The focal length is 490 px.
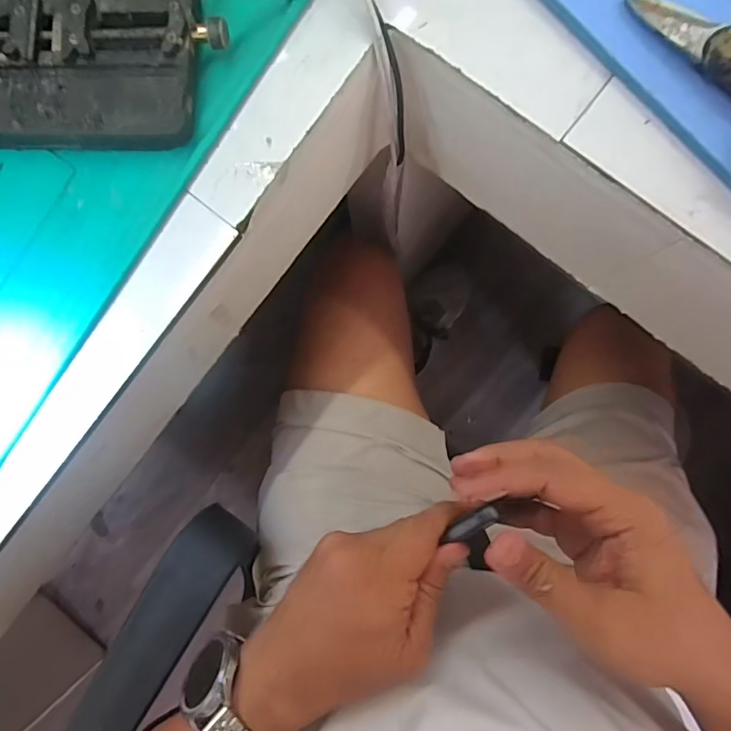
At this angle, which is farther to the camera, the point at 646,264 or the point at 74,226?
the point at 646,264

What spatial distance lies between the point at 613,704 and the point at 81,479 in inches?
13.77

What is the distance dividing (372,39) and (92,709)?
50.0cm

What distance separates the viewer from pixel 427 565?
0.857 feet

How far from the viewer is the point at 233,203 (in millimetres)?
280

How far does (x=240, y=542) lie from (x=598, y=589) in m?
0.28

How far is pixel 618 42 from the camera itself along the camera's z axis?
271 millimetres

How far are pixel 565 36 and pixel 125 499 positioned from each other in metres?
1.08

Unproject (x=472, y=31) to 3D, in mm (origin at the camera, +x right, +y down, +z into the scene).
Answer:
(57, -179, 284)

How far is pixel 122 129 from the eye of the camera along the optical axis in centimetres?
27.3

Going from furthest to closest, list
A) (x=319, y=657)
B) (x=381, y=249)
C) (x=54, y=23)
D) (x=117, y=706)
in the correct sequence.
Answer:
(x=381, y=249) > (x=117, y=706) > (x=54, y=23) > (x=319, y=657)

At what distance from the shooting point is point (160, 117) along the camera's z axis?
0.895ft

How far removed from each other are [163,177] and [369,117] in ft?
0.48

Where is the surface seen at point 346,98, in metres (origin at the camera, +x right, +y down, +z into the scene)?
(-0.012, -0.151, 0.292)

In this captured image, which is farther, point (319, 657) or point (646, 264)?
point (646, 264)

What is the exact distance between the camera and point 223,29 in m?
0.27

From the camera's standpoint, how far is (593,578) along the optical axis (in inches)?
9.44

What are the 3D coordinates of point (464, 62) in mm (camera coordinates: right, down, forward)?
(52, -161, 281)

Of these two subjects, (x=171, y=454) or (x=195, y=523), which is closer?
(x=195, y=523)

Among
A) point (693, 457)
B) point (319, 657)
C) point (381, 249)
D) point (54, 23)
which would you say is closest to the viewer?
point (319, 657)

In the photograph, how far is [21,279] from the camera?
28.0 centimetres

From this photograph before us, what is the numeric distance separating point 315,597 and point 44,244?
255 mm

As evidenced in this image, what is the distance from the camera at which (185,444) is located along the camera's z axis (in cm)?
105.0
